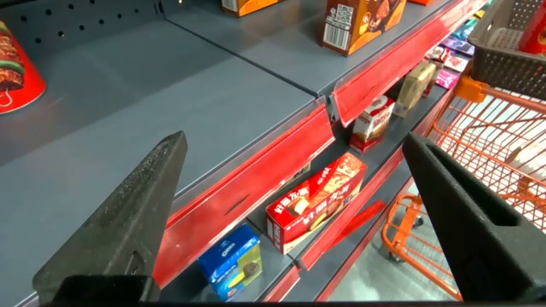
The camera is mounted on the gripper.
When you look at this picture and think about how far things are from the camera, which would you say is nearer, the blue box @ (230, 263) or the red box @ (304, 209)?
The blue box.

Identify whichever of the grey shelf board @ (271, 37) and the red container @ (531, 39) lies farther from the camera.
The red container.

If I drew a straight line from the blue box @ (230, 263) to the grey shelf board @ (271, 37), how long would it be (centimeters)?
34.2 cm.

